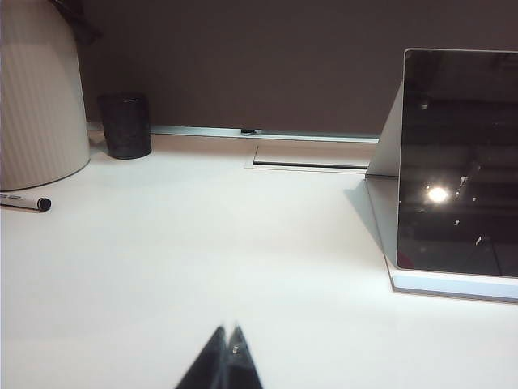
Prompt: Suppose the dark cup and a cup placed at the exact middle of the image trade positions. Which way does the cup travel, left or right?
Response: left

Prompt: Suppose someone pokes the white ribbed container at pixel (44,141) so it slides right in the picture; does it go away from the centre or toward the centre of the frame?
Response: toward the centre

